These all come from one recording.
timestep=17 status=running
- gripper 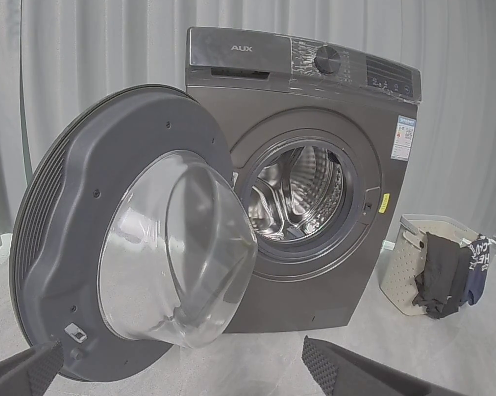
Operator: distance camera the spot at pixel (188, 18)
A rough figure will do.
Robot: 36 in
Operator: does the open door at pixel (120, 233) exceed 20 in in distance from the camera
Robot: nope
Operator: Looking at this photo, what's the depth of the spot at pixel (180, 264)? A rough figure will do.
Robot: 10 in
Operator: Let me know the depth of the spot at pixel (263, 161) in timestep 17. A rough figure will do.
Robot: 23 in
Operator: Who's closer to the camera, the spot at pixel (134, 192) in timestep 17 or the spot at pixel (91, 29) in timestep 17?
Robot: the spot at pixel (134, 192) in timestep 17
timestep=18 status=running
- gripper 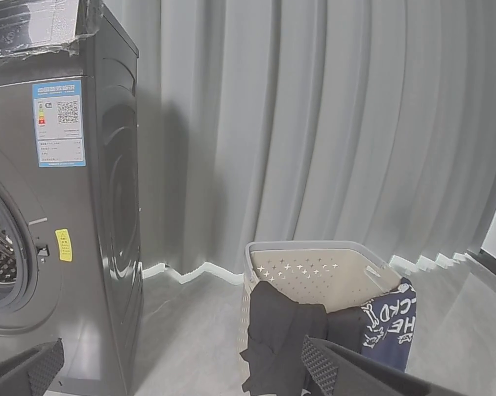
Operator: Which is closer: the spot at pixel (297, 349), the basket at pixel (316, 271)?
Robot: the spot at pixel (297, 349)
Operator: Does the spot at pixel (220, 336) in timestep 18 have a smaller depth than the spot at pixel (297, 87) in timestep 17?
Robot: nope
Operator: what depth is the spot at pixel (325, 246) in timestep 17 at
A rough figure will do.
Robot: 28 in
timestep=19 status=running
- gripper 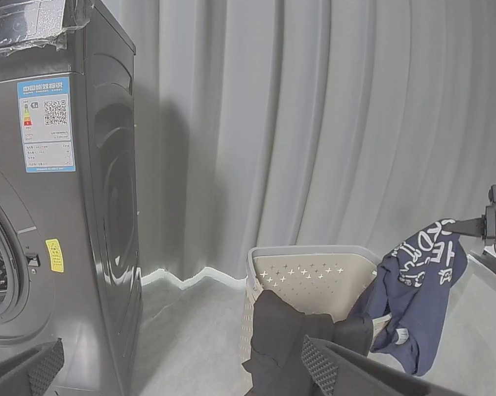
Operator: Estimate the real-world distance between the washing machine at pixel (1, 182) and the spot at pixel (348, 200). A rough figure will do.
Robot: 45 in
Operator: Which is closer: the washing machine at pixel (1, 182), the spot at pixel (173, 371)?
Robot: the washing machine at pixel (1, 182)
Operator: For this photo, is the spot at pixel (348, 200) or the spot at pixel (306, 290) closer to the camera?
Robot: the spot at pixel (306, 290)
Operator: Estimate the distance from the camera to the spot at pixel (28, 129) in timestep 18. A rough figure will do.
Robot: 10 in
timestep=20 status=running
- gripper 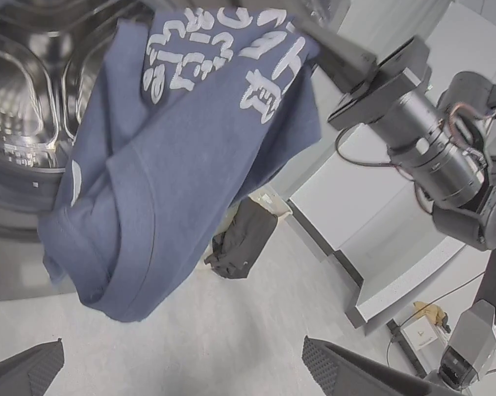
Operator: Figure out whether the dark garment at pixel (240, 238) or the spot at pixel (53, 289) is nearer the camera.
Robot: the spot at pixel (53, 289)
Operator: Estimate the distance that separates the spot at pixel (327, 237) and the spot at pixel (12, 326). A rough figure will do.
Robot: 99 in
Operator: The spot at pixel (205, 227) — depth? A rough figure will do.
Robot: 7 in
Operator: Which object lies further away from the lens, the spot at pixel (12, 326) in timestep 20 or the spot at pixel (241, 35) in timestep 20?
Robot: the spot at pixel (12, 326) in timestep 20
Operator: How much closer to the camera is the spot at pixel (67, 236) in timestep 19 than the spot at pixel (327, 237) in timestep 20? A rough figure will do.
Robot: 89 in
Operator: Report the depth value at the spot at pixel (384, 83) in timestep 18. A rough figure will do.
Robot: 39 in
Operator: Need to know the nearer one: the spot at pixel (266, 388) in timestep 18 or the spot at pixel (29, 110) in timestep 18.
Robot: the spot at pixel (29, 110) in timestep 18
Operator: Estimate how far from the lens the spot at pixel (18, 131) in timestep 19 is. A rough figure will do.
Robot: 8 in
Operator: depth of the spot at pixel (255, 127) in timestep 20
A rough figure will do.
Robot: 7 in
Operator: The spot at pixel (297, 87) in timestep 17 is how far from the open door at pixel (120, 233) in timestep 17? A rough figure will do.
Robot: 19 in
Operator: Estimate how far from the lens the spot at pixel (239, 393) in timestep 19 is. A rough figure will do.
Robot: 23 in
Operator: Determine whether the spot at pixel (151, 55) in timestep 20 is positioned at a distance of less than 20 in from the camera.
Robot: yep
